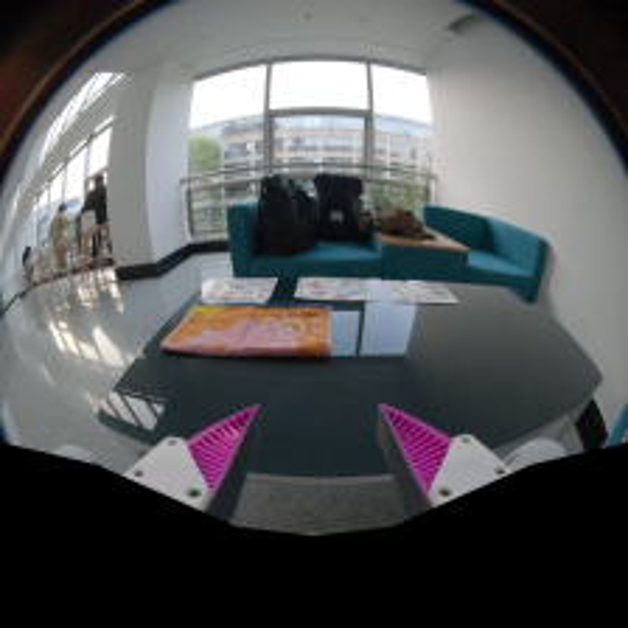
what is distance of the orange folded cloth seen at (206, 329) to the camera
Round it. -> about 49 cm
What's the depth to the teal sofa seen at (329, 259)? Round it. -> about 107 cm
